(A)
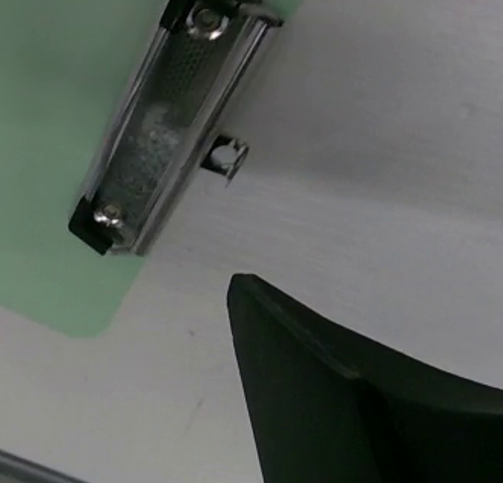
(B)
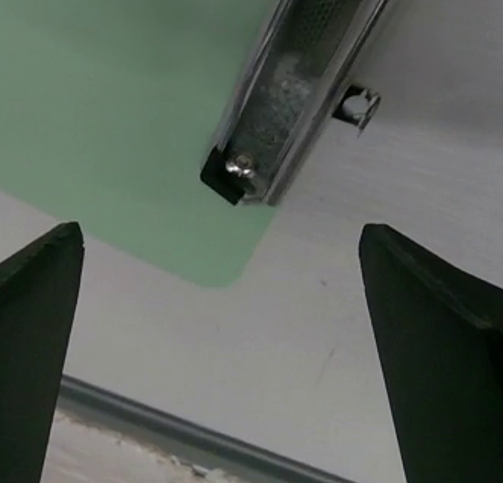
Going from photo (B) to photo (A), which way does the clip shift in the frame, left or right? Left
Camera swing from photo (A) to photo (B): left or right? Left
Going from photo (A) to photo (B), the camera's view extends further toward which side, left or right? Left
